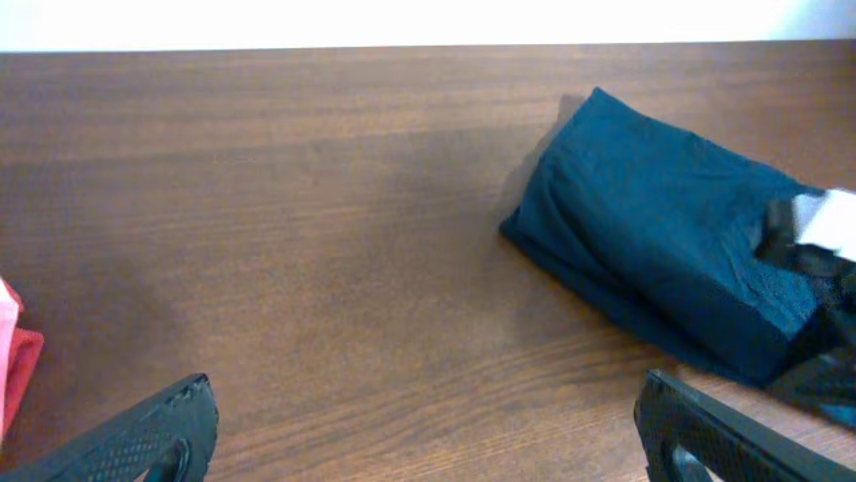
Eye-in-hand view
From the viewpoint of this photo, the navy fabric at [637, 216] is 40.4 cm away.
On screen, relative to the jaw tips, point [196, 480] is lower.
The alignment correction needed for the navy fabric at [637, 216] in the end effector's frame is 19.4 cm right and 8.4 cm down.
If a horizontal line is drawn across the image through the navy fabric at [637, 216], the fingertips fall below it.
